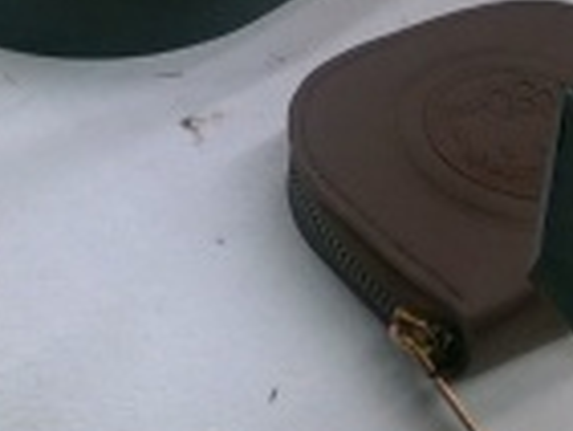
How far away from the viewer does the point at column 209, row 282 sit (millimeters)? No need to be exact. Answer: approx. 212 mm
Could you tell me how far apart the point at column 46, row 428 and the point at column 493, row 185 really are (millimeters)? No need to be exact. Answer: approx. 110 mm
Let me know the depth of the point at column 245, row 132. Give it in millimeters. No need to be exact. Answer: approx. 249 mm
